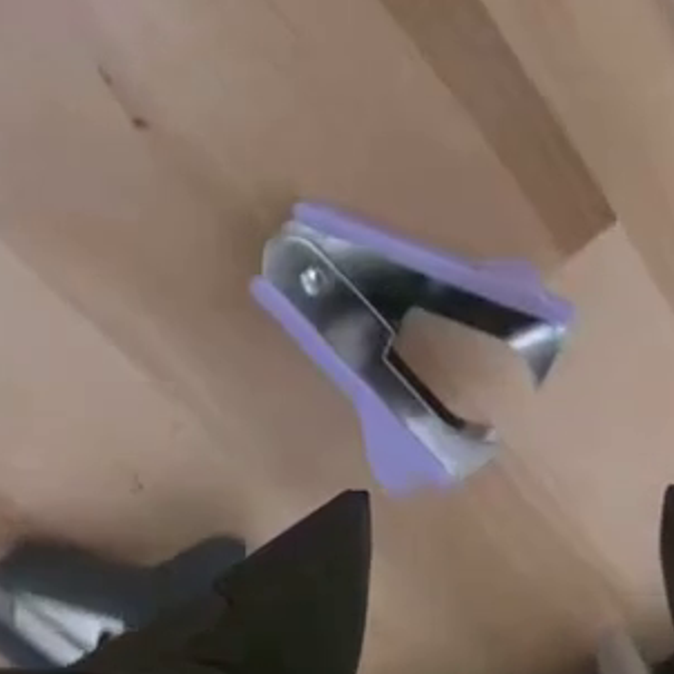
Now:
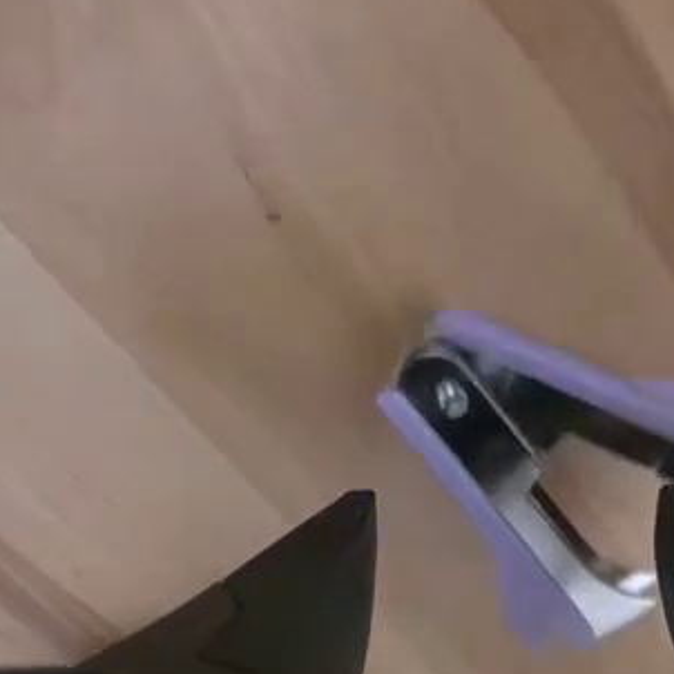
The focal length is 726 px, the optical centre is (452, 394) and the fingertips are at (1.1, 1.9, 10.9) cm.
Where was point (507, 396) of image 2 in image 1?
[361, 276]
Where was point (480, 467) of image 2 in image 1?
[341, 340]
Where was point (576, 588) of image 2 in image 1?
[435, 441]
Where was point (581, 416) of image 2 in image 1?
[427, 291]
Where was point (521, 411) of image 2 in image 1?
[373, 289]
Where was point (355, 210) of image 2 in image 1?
[215, 115]
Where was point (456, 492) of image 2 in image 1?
[320, 362]
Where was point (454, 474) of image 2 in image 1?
[318, 347]
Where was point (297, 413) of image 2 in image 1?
[177, 303]
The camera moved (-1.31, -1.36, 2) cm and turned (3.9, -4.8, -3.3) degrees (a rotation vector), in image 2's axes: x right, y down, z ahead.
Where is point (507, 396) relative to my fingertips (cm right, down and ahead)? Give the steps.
Same point in image 1: (361, 276)
Lens distortion: small
Without the rotation = (361, 276) rotated by (-3.9, 4.8, 3.3) degrees = (428, 324)
Parallax in x = 428 - 507 = -79 px
Pixels from centre = 428 - 452 = -24 px
Depth = (focal length * move right - pixels from centre * move ahead) / parallax = (726 * (-1.31) - (-24) * 2) / (-79) = (-951.06 - (-48)) / (-79) = -903.06 / (-79) = 11.4 cm
Right of the camera = (x - centre x) * depth / focal length = (507 - 452) * 11.4 / 726 = 0.9 cm
Down from the camera = (y - centre y) * depth / focal length = (396 - 394) * 11.4 / 726 = 0.0 cm
From the fingertips = (right, down, depth) - fingertips = (0.9, 0.0, 11.4) - (1.1, 1.9, 10.9) = (-0.2, -1.9, 0.5) cm
Is that point where the fingertips would close? maybe
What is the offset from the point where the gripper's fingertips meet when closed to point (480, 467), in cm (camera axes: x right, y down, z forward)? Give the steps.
Same point in image 1: (341, 340)
Lens distortion: small
Without the rotation = (341, 340) rotated by (-3.9, 4.8, 3.3) degrees = (405, 385)
Parallax in y = 385 - 467 = -82 px
Pixels from centre = 385 - 394 = -9 px
Depth = (focal length * move down - pixels from centre * move ahead) / parallax = (726 * (-1.36) - (-9) * 2) / (-82) = (-987.36 - (-18)) / (-82) = -969.36 / (-82) = 11.8 cm
Right of the camera = (x - centre x) * depth / focal length = (480 - 452) * 11.8 / 726 = 0.5 cm
Down from the camera = (y - centre y) * depth / focal length = (467 - 394) * 11.8 / 726 = 1.2 cm
From the fingertips = (right, down, depth) - fingertips = (0.5, 1.2, 11.8) - (1.1, 1.9, 10.9) = (-0.6, -0.7, 0.9) cm
Is that point where the fingertips would close? maybe
